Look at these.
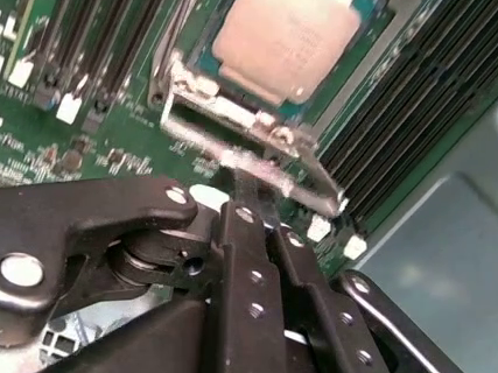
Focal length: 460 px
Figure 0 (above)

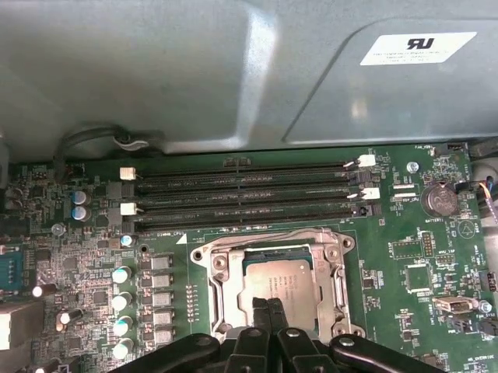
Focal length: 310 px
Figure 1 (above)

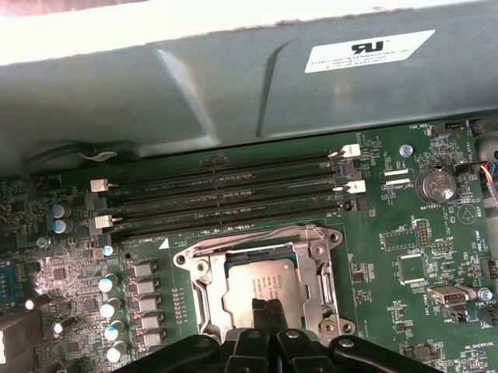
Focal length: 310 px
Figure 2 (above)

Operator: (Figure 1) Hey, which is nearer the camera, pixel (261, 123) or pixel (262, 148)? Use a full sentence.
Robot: Between pixel (261, 123) and pixel (262, 148), the one that comes first in depth is pixel (261, 123).
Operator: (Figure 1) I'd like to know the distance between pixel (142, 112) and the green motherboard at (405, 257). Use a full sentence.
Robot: Measured point to point, pixel (142, 112) and the green motherboard at (405, 257) are 180 millimeters apart.
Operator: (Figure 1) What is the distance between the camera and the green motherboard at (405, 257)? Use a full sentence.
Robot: The range from the camera to the green motherboard at (405, 257) is 199 millimeters.
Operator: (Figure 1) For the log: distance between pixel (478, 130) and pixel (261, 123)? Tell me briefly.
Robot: Straight-line distance, pixel (478, 130) to pixel (261, 123): 152 millimeters.
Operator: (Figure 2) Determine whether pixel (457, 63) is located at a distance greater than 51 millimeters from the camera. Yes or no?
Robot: Yes.
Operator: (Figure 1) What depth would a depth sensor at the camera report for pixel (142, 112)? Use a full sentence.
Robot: The camera sees pixel (142, 112) at a depth of 141 millimeters.
